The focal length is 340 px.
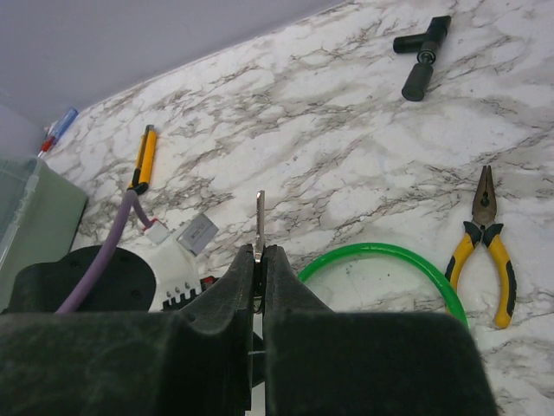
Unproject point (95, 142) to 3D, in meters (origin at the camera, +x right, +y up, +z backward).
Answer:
(-0.390, 0.144, -0.713)

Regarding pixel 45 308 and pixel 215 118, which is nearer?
pixel 45 308

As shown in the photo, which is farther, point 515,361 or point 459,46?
point 459,46

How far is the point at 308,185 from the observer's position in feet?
1.470

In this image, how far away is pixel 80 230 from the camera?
61.3 centimetres

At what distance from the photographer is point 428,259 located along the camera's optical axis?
351 mm

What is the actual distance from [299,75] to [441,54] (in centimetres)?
20.5

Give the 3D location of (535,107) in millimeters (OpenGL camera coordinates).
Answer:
(281, 113, -367)

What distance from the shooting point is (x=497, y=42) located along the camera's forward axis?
0.418m

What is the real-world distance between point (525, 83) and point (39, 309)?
1.622 ft

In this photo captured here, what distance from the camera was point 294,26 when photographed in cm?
59.4

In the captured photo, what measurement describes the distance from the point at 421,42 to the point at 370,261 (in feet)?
0.981

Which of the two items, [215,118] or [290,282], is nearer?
[290,282]

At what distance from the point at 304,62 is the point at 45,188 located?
46.8 cm

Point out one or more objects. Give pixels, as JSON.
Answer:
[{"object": "key", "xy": [258, 217]}]

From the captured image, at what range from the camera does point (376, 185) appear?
0.408 m

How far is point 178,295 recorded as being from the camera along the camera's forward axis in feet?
0.997

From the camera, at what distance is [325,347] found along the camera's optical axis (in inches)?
1.31
